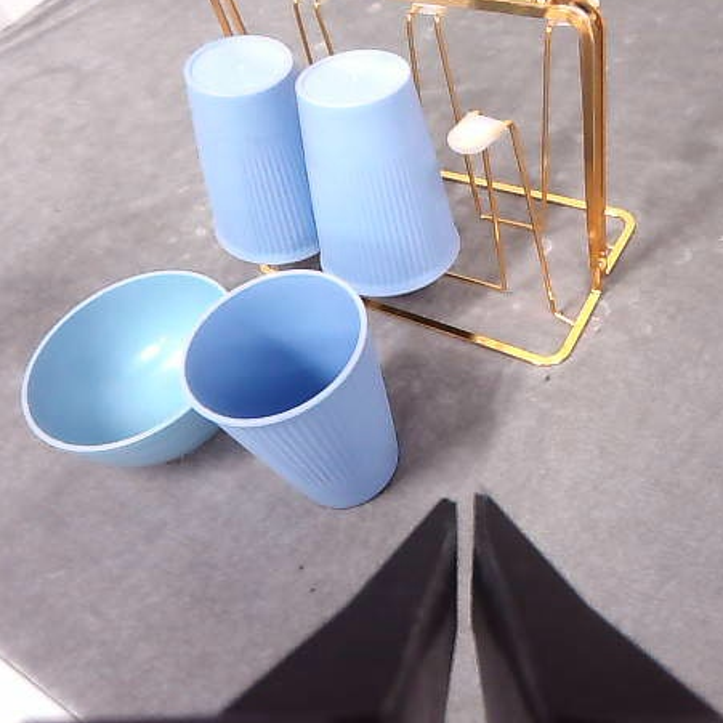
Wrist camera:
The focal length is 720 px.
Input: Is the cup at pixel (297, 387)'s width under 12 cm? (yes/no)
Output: Yes
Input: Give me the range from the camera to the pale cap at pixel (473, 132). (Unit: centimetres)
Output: Around 31.1 cm.
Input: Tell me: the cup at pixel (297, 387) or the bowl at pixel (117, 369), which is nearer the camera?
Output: The cup, I think.
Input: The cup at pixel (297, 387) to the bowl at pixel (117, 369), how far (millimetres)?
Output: Approximately 135 mm.
